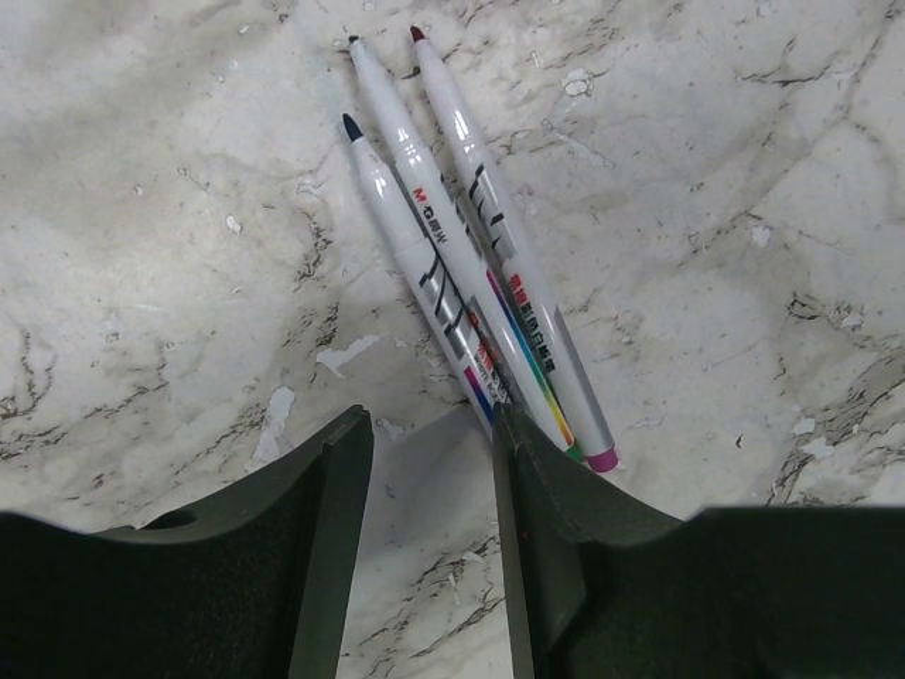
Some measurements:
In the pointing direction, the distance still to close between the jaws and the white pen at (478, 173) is 0.049 m.
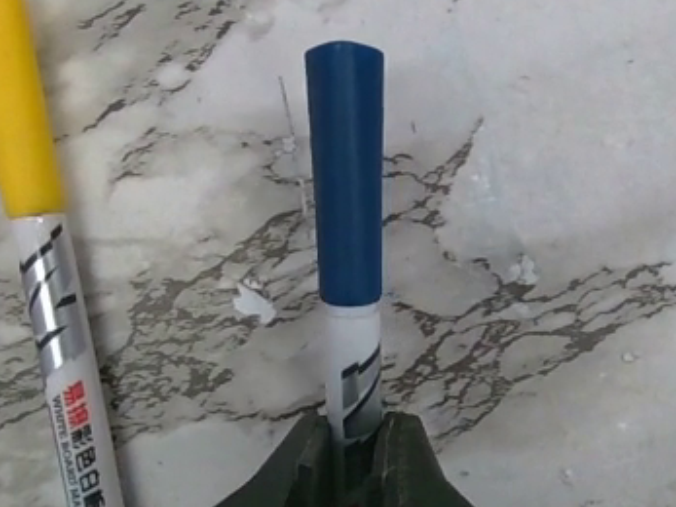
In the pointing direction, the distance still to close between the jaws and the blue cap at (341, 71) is 0.026 m.
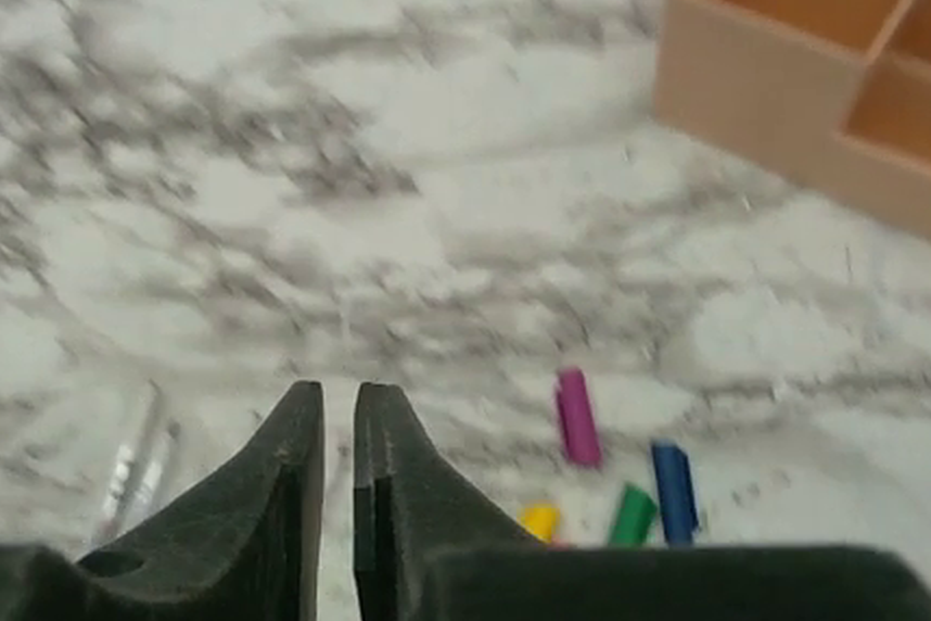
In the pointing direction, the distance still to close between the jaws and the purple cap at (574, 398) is 0.112 m.
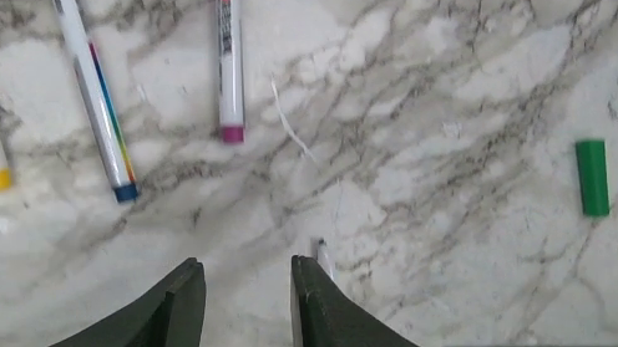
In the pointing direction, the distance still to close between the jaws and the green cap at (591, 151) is 0.098 m.
